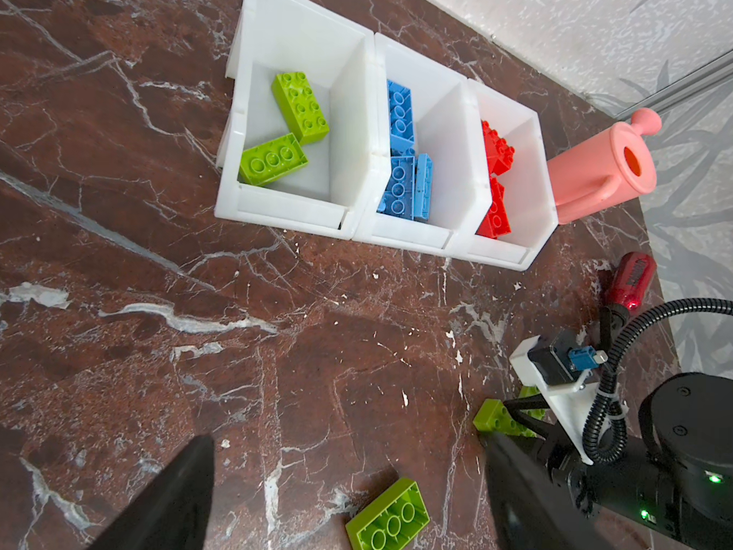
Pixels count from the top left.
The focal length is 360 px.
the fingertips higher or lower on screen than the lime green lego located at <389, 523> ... higher
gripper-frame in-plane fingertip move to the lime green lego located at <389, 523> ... right: 1.4 inches and down: 9.1 inches
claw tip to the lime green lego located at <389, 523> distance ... 10.1 inches
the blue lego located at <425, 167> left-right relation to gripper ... right
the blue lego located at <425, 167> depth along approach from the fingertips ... 12.5 inches
